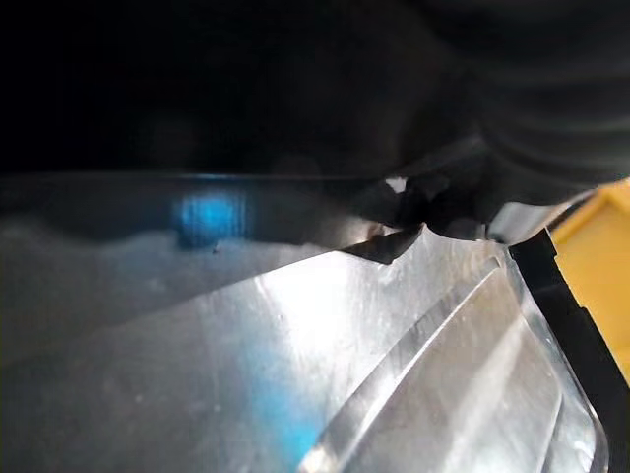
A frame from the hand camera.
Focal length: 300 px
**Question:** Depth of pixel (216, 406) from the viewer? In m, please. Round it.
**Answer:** 0.07 m

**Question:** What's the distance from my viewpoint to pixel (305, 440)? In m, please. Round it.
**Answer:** 0.08 m

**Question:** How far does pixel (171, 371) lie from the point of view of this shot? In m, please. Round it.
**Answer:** 0.06 m

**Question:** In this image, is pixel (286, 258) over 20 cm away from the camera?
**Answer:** no

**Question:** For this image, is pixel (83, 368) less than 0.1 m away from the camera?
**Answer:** yes

